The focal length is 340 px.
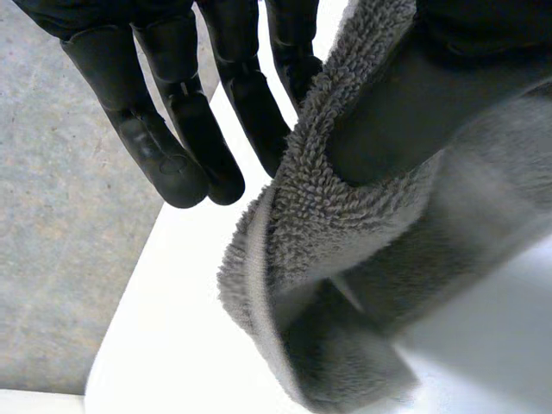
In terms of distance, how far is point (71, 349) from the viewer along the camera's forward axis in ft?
1.931

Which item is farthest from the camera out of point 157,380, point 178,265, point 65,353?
point 65,353

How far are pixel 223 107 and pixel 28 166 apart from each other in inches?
12.98

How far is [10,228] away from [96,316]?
0.671 ft

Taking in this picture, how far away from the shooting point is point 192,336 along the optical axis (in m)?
0.360

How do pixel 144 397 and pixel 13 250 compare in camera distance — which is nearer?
pixel 144 397

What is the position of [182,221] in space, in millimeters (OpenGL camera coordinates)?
(-150, -18, -540)

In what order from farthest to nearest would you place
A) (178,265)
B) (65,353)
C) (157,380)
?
(65,353), (178,265), (157,380)

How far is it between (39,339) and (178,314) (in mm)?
329

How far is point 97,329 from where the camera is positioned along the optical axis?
60.8cm

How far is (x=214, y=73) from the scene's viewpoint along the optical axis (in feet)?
2.236

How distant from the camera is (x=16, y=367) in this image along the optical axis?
0.548 metres

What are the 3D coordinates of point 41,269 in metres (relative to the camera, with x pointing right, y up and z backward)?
(-0.387, -0.098, -0.553)

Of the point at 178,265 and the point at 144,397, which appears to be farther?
the point at 178,265

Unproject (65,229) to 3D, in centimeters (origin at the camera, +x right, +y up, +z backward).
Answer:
(-35.6, -3.4, -56.6)

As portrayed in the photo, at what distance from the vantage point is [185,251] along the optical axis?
0.482 meters

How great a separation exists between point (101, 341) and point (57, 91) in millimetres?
437

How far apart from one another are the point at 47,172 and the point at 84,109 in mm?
119

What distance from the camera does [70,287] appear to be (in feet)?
1.897

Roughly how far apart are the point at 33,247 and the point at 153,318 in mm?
256

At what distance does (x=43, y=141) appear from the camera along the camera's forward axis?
0.537 metres

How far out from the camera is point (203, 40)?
0.660m
